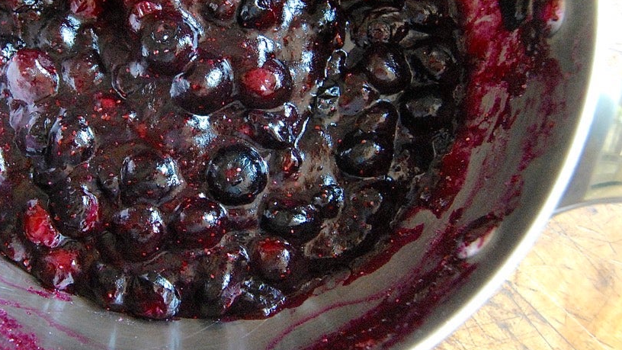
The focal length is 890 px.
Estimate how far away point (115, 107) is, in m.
0.185
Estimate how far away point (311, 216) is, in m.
0.177
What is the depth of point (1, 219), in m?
0.186
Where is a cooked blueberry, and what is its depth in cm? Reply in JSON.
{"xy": [220, 280], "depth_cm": 17.6}
